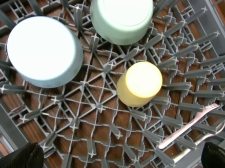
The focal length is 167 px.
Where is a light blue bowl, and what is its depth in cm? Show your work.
Pixel: (45, 51)
Edges: (21, 75), (68, 28)
Span in the image = √((68 - 21)² + (75 - 28)²) = 66 px
Physical span ≈ 9.9 cm
Distance from the camera = focal length × physical span / span in the image = 167 × 9.9 / 66 = 25.1 cm
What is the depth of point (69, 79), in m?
0.288
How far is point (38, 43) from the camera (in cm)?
24.5
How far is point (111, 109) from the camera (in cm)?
35.6
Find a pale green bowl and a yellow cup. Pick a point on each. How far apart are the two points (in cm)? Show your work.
Pale green bowl: at (122, 18), depth ≈ 27.4 cm
Yellow cup: at (139, 84), depth ≈ 25.3 cm
Difference in the image plane ≈ 11.2 cm
Depth difference = 27.4 - 25.3 = 2.1 cm
Distance = √(difference in the image plane² + depth difference²) = √(11.2² + 2.1²) = 11.4 cm
